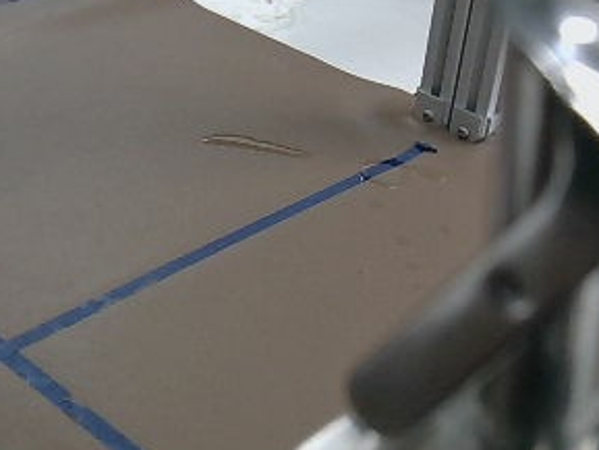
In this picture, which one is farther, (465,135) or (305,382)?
(465,135)

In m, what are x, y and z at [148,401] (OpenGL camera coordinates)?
(-0.071, -0.083, -0.455)

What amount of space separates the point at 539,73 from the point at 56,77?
0.680 metres

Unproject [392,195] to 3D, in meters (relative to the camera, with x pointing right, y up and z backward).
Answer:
(0.062, 0.019, -0.641)

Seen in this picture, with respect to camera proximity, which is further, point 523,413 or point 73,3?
point 73,3

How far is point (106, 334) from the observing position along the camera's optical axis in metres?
0.494

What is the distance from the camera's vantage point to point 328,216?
611 mm

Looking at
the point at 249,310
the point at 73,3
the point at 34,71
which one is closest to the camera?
the point at 249,310

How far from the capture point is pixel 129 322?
1.656 feet

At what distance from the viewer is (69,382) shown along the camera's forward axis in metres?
0.461

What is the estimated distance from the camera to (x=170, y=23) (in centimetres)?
86.6

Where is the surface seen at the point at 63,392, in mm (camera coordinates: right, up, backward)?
(-110, -79, -455)

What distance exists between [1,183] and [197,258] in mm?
141

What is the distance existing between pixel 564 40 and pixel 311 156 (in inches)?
22.40

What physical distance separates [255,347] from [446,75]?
298mm

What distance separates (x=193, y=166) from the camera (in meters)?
0.651

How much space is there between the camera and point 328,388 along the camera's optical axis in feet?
1.544

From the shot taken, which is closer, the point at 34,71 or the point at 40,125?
the point at 40,125

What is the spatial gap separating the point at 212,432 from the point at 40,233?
0.191m

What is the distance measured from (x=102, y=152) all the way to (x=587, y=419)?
1.841 ft

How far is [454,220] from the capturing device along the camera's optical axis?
0.619 m

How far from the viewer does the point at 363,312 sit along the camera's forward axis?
0.527 metres

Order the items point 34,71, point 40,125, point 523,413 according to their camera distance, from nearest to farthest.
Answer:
point 523,413, point 40,125, point 34,71
